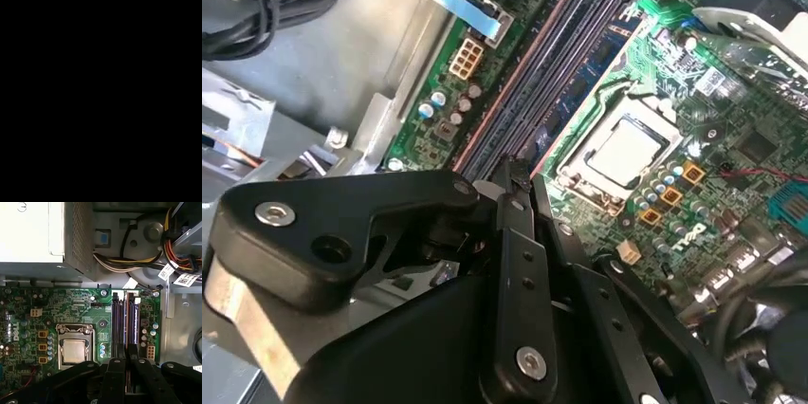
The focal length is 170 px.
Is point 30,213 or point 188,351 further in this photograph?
point 188,351

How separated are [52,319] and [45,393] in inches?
6.42

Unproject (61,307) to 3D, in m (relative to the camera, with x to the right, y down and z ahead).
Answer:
(-0.054, 0.006, 0.235)

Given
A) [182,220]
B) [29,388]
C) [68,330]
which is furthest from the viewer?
[68,330]

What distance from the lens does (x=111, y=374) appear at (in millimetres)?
96

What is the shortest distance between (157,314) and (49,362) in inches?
6.55

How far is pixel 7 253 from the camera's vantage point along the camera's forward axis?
9.0cm

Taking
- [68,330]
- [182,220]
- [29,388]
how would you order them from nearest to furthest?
[29,388] → [182,220] → [68,330]

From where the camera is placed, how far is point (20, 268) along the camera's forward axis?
11.4cm

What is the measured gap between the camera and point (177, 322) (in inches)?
9.51

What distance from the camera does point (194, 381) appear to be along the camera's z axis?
0.09 meters

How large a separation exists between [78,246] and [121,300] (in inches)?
4.29

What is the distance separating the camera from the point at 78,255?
0.400ft

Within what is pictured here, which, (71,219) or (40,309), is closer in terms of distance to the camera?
(71,219)

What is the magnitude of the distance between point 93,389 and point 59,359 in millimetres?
140

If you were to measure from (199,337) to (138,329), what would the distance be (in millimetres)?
100

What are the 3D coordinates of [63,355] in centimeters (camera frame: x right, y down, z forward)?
(-5.2, 7.2, 23.5)

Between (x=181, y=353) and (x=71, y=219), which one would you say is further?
(x=181, y=353)

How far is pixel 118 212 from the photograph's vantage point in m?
0.23

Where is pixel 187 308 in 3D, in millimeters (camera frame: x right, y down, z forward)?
(130, 9, 239)

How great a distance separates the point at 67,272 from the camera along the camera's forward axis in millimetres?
132

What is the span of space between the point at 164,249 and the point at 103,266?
0.08 m

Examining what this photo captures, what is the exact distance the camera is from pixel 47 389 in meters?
0.09
